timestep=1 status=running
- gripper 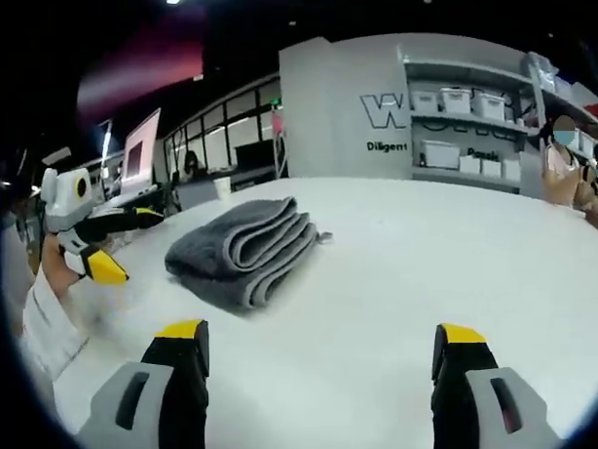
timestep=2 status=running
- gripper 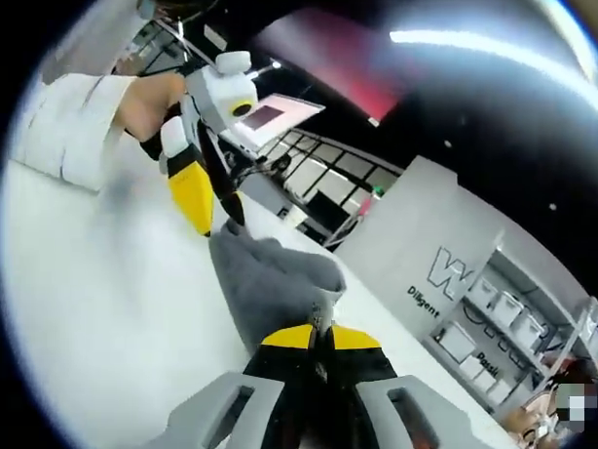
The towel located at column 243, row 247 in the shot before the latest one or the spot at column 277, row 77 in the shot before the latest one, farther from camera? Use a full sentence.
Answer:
My answer is the spot at column 277, row 77 in the shot before the latest one.
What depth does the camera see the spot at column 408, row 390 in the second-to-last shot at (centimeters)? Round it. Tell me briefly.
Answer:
Close to 9 centimetres.
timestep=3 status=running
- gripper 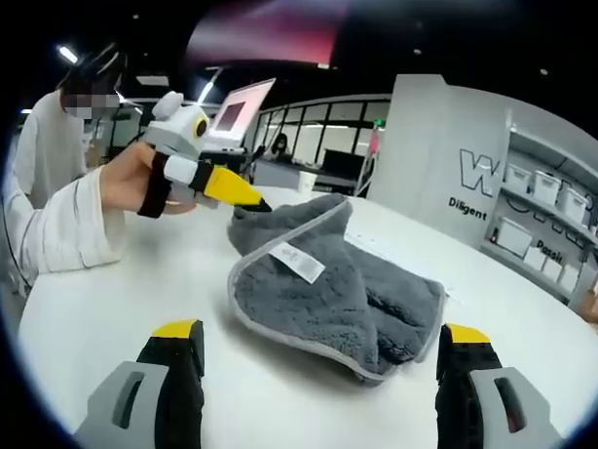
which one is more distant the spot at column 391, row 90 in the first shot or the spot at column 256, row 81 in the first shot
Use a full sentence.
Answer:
That's the spot at column 256, row 81 in the first shot.
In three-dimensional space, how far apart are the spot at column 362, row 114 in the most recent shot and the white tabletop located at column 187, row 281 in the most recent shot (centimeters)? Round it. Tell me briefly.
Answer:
About 426 centimetres.
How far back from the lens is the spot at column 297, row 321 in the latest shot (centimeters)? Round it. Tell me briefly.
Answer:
The depth is 14 centimetres.
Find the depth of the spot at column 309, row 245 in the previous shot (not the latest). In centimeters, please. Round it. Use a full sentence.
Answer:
The camera is 82 centimetres from the spot at column 309, row 245 in the previous shot (not the latest).
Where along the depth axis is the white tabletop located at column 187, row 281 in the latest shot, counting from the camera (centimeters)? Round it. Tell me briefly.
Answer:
It's 19 centimetres away.
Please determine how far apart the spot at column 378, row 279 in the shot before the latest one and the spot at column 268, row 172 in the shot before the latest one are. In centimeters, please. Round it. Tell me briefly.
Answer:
About 230 centimetres.
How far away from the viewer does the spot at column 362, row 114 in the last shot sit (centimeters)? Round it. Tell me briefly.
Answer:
That's 354 centimetres.
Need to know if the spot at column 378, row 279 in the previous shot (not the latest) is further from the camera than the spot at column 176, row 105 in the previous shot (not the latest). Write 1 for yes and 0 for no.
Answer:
1
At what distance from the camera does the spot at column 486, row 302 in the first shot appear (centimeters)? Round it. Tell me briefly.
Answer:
14 centimetres.
